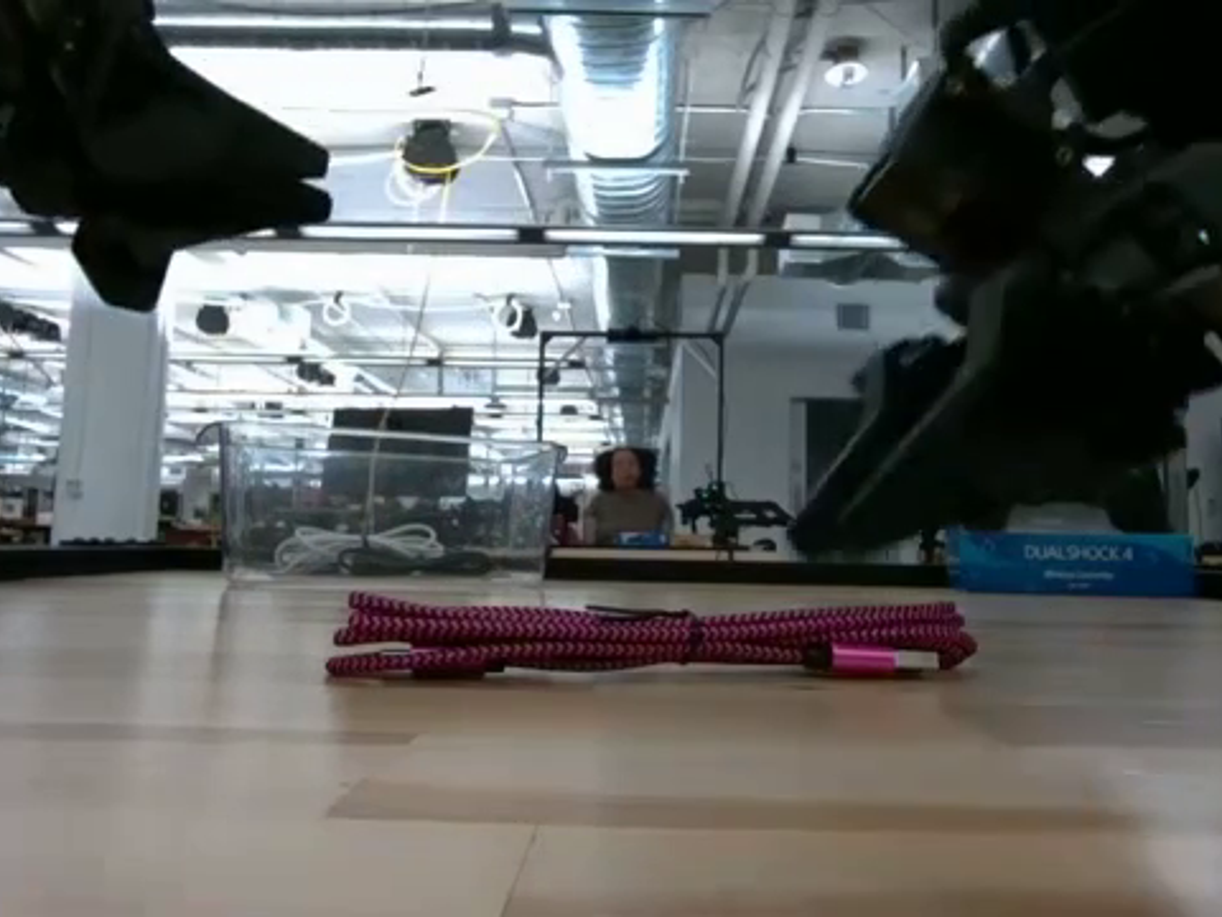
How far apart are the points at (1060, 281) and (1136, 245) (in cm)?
2.3
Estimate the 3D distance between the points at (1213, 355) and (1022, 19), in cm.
13.7
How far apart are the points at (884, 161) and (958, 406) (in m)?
0.090
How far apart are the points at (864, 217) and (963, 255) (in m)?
0.034
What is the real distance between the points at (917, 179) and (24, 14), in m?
0.273
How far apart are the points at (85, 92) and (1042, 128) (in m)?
0.284
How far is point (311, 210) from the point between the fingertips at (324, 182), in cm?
1.4
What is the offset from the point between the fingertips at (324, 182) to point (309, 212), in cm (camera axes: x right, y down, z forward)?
-0.9, 1.0, 0.8
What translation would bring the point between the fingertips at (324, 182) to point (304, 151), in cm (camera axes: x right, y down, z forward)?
-0.1, -0.6, -1.7
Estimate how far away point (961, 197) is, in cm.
24.1
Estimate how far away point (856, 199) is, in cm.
27.5
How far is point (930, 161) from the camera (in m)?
0.233
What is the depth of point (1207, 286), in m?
0.165
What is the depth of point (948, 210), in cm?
24.9
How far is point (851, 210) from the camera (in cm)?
27.5
